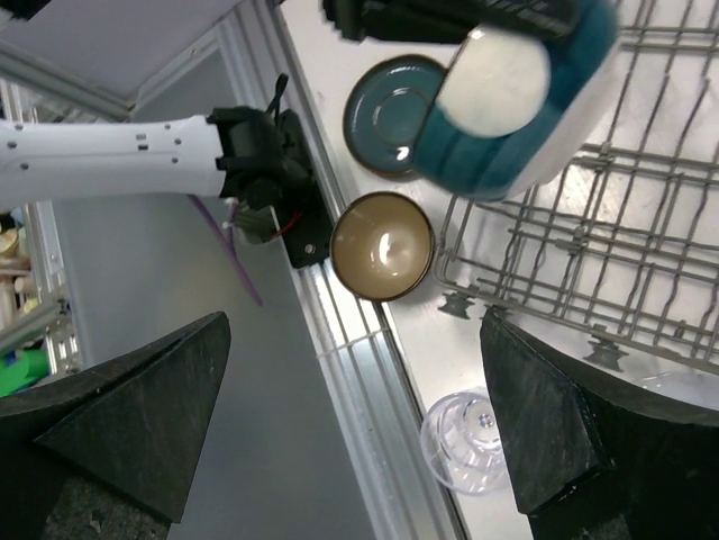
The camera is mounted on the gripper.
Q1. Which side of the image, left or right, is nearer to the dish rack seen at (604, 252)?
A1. Right.

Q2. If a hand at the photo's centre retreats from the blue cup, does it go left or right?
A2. Left.

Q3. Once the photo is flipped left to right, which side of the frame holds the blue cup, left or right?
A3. Left.

